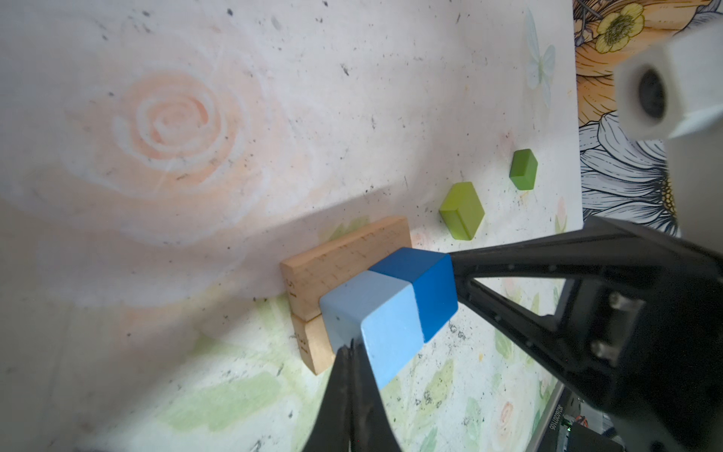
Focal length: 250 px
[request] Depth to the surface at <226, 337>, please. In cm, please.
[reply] 10.5 cm
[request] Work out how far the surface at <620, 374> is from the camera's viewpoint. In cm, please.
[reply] 9.8 cm
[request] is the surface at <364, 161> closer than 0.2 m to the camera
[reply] yes
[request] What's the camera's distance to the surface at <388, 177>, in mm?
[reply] 160 mm
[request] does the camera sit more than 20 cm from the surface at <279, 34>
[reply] no
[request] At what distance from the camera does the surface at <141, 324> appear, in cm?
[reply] 8.9 cm
